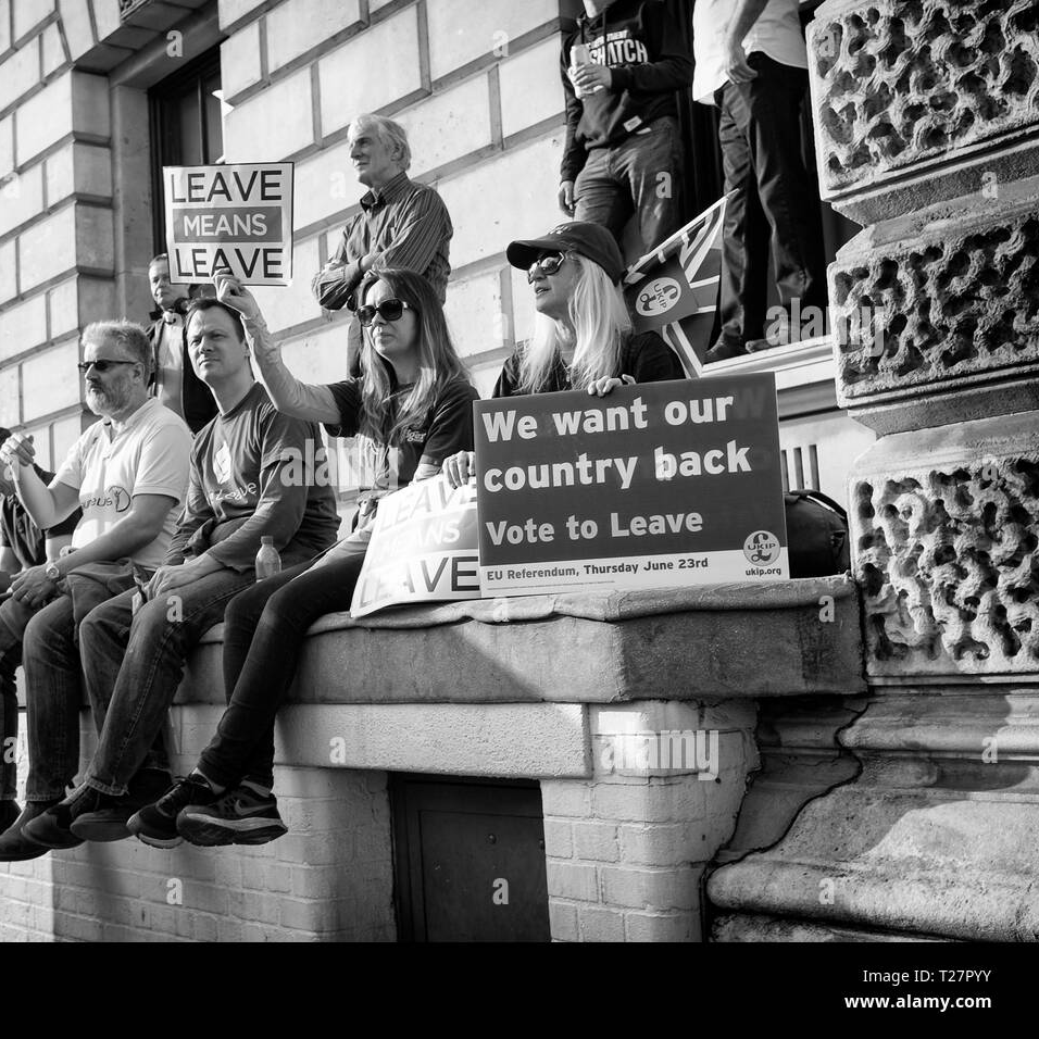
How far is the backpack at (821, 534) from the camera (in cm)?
398.8
